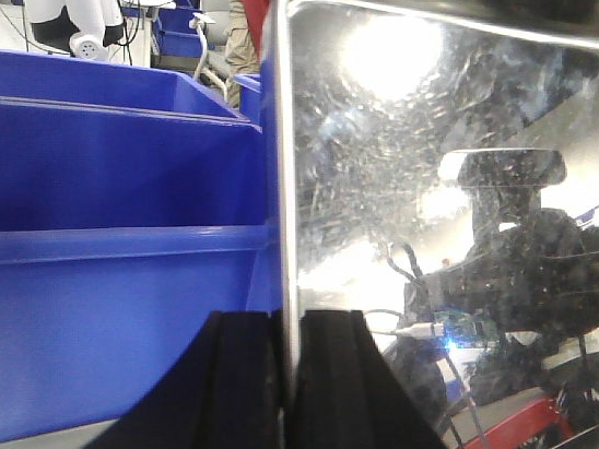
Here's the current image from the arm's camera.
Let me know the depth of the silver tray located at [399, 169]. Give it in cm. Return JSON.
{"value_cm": 19.0}

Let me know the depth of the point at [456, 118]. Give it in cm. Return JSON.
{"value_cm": 20.2}

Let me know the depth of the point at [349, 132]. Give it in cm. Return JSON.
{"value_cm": 18.0}

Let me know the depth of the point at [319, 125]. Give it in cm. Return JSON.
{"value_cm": 17.7}

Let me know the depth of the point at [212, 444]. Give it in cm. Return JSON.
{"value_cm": 7.9}

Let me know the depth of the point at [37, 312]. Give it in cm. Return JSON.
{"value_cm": 36.5}

